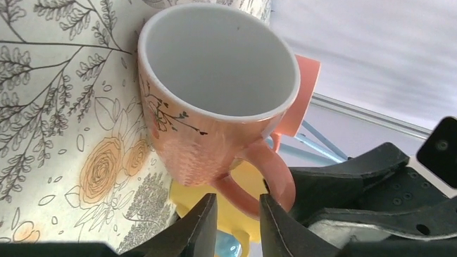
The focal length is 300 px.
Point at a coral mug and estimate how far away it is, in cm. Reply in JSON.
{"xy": [220, 72], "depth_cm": 19.1}
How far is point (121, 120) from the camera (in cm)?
16.5
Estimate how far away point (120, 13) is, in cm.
13.3
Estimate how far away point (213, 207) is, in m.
0.125
